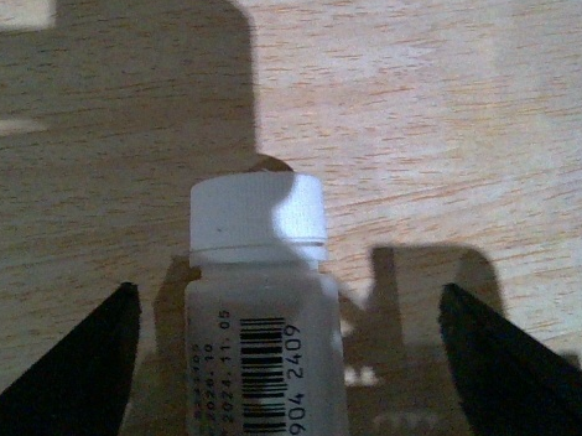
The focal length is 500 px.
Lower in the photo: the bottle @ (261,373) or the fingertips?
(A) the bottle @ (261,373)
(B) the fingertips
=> (A)
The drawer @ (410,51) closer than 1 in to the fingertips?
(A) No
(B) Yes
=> (A)
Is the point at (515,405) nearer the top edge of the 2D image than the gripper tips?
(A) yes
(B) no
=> (B)
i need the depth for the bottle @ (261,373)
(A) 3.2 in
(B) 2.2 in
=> (A)
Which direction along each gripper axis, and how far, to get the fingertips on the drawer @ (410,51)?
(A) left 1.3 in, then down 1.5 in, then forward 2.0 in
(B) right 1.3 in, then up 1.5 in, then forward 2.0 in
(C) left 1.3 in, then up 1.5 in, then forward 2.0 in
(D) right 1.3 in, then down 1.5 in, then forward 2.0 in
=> (B)
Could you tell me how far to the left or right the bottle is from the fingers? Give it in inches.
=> left 0.2 in
